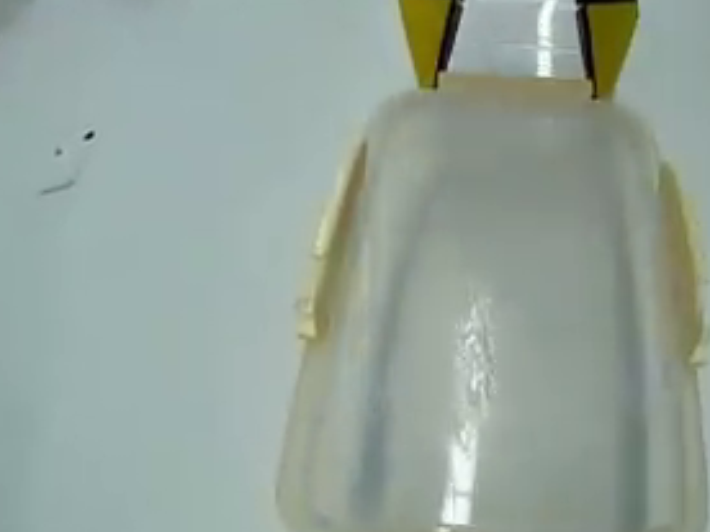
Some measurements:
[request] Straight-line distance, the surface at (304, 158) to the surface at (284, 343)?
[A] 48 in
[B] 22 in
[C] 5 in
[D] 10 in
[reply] C
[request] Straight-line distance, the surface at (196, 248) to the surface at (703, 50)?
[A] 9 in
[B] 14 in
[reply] B
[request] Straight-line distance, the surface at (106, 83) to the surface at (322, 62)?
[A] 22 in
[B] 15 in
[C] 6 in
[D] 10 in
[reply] D
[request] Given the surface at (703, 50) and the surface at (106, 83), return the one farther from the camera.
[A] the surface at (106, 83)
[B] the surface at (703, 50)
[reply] A
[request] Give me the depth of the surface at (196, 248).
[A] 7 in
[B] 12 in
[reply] B
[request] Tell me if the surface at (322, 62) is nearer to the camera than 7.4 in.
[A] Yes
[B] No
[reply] B
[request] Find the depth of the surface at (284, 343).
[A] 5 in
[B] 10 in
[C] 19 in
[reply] B
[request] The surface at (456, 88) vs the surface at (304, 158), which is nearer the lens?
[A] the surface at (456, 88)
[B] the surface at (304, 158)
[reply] A
